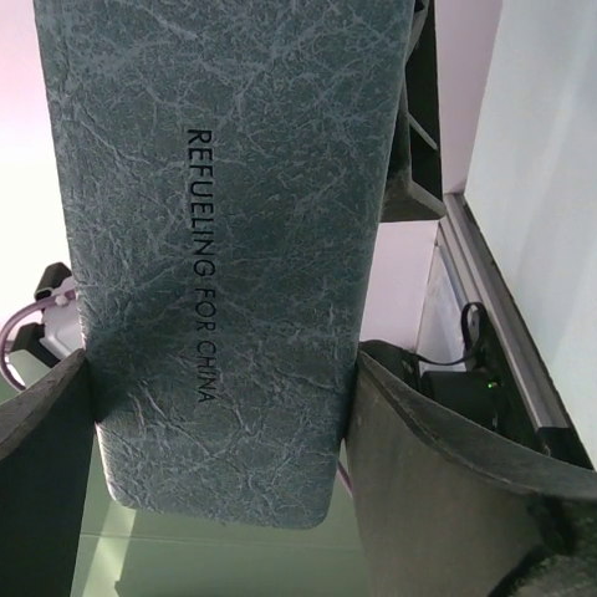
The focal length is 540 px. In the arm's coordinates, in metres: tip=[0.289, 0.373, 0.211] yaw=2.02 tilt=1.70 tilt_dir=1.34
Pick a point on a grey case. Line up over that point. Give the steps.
Grey case: at (222, 100)
Going straight down, the gripper lands: right of the image
Gap right in the image ≈ -0.042 m
Gap up in the image ≈ -0.063 m
Image right, in the arm's axes = (cos(yaw), sin(yaw)) = (cos(2.02), sin(2.02)) = (-0.434, 0.901)
Image up, in the arm's axes = (-sin(yaw), cos(yaw)) = (-0.901, -0.434)
Move = gap right * image right + gap up * image up = -0.042 * (-0.434, 0.901) + (-0.063) * (-0.901, -0.434) = (0.075, -0.010) m
New position = tip + move = (0.289, 0.373) + (0.075, -0.010) = (0.364, 0.363) m
Length of the move = sqrt(0.075^2 + (-0.010)^2) = 0.076 m
Lined up to begin with (within 0.02 m)? 0.076 >= 0.02, so no
